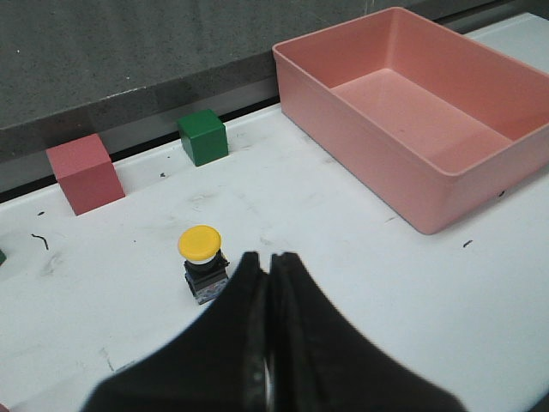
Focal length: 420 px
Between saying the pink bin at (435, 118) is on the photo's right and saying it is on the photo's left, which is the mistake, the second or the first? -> The second
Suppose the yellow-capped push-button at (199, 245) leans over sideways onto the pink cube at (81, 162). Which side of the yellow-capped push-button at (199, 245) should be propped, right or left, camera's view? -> Left
